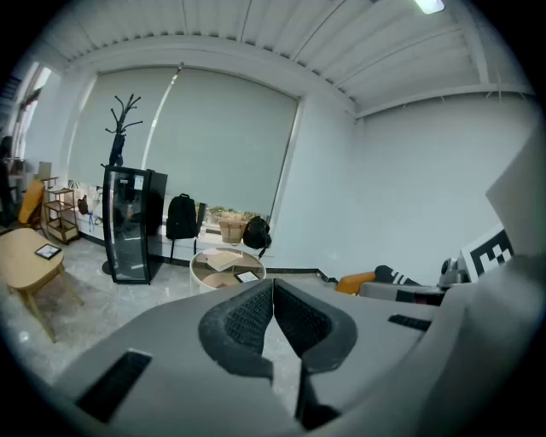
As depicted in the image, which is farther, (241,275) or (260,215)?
(260,215)

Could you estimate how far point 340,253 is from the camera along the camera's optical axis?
1.875m

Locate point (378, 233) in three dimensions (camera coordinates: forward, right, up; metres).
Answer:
(1.402, 1.375, -0.208)

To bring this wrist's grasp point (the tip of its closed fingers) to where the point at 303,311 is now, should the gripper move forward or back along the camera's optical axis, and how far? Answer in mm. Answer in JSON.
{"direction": "back", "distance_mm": 39}

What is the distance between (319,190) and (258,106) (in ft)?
4.876

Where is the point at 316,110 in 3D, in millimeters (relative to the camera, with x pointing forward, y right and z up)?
(1519, 635, 1566)

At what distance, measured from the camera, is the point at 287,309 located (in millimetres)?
86

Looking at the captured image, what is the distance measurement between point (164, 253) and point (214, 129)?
5.475 feet

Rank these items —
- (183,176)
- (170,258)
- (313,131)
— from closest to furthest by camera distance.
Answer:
(170,258), (183,176), (313,131)

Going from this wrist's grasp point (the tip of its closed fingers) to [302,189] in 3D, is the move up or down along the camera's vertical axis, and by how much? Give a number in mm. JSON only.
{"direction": "up", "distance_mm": 427}

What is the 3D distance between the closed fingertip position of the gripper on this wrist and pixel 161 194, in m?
1.524

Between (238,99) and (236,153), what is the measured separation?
0.779 metres

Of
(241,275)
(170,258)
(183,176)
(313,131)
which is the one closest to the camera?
(241,275)

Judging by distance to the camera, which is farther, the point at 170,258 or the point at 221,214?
the point at 221,214

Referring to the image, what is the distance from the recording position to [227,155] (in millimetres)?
1487

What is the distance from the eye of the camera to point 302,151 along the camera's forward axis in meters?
1.581

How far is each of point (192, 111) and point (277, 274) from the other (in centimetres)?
253.4

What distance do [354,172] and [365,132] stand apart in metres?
0.757

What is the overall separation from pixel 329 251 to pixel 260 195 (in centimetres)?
153.4

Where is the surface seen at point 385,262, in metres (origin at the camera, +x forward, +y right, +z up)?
(1.244, 1.382, -0.554)

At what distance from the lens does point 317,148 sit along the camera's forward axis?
1.652 meters

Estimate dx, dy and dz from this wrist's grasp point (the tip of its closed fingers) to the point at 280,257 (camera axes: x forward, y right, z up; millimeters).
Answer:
(1712, 103, -526)

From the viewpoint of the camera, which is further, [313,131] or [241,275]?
[313,131]

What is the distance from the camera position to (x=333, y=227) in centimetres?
205.5

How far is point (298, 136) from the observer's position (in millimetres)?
1516

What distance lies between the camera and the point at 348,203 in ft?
6.233

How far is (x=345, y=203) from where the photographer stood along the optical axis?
6.370ft
